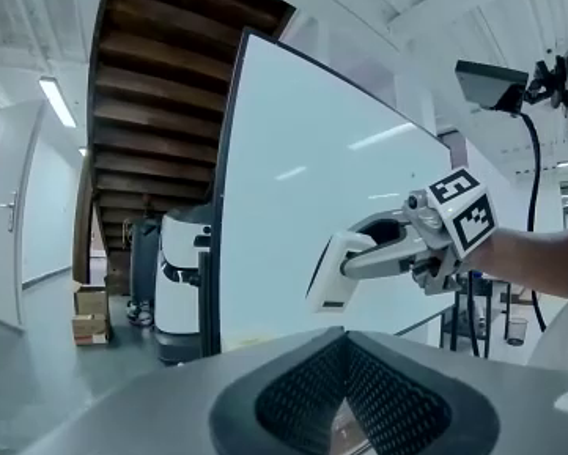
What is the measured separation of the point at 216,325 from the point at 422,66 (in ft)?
7.748

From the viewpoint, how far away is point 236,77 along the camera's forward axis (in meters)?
0.521

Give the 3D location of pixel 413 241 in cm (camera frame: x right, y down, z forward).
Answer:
(14.9, 1.8, 24.9)

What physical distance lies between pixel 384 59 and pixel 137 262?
2879 millimetres

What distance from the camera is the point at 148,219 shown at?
2.336m

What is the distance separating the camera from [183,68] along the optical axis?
1.585 metres

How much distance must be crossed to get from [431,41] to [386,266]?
7.563 ft

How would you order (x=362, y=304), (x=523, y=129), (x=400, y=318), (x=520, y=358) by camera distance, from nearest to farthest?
(x=362, y=304) → (x=400, y=318) → (x=520, y=358) → (x=523, y=129)

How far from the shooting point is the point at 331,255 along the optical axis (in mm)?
282

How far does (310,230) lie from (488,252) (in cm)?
41.4

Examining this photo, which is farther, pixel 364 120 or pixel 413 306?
pixel 413 306

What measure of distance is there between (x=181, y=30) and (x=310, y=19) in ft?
3.052

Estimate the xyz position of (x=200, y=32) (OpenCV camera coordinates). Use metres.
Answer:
(-0.645, -1.323, 1.375)

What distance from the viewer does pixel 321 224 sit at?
2.043ft

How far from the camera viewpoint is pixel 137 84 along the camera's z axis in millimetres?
1593

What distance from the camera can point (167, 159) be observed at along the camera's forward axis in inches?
92.56

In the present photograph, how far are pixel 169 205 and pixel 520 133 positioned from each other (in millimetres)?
4914

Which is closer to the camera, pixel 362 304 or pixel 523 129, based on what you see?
pixel 362 304

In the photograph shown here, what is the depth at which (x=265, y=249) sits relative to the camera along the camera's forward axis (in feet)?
1.781

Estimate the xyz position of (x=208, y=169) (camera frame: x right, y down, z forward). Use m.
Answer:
(-0.822, -0.614, 2.548)

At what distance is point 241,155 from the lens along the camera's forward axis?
52.4cm

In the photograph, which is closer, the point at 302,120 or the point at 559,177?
the point at 302,120

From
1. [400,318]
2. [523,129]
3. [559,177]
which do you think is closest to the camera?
[400,318]
